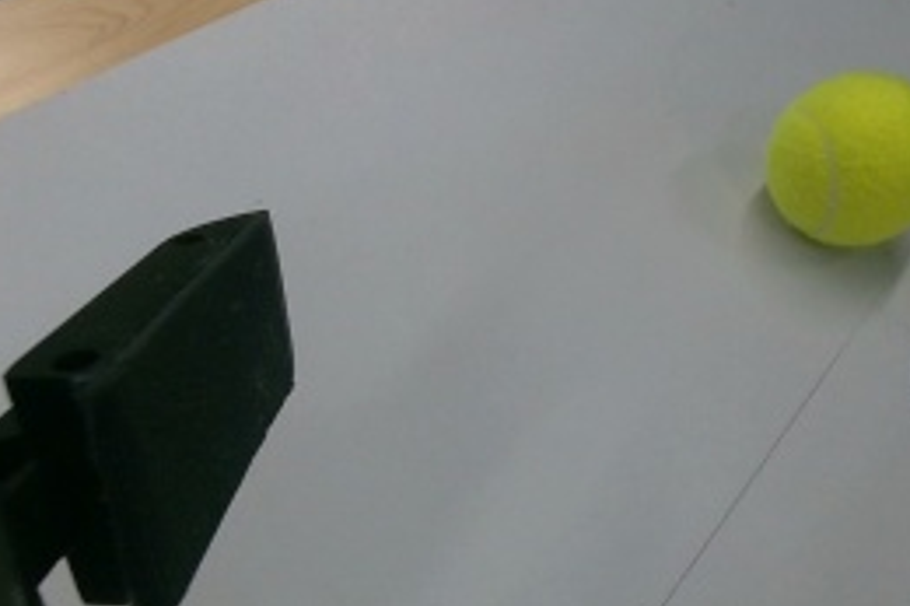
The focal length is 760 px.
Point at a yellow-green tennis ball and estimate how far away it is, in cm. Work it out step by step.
Pixel: (859, 148)
Opposite edges: (857, 71), (857, 243)
Apparent size = 243 - 71 = 172 px
True size: about 6.3 cm
Distance from the camera = focal length * true size / apparent size = 760 * 6.3 / 172 = 27.8 cm
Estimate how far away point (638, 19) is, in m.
0.39
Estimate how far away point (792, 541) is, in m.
0.24
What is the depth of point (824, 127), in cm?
27.7
